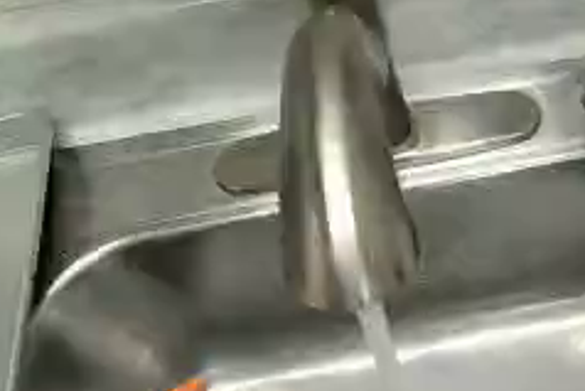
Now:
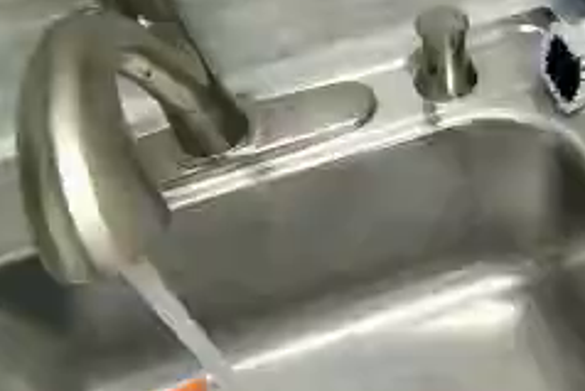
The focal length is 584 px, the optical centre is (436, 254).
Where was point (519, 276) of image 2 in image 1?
out of view
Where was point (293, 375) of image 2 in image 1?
[405, 379]
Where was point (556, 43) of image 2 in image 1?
out of view
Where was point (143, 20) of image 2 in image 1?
[347, 14]
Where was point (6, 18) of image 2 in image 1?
out of view
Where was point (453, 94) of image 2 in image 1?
out of view
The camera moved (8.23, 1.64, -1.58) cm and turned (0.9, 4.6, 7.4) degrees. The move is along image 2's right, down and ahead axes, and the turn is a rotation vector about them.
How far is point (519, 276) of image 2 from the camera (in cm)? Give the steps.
Same point in image 1: out of view, so can't triangulate
Estimated depth ≈ 59.7 cm
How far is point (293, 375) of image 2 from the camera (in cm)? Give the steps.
Same point in image 1: (405, 379)
Lens distortion: small
Without the rotation = (405, 379) rotated by (-0.9, -4.6, -7.4) degrees = (375, 395)
Disparity in x = 375 - 293 = 82 px
Pixels from centre = 375 - 436 = -61 px
Depth = (focal length × move right - pixels from centre × move ahead) / disparity = (584 × 8.23 - (-61) × (-1.58)) / 82 = (4806.32 - 96.38) / 82 = 4709.94 / 82 = 57.4 cm
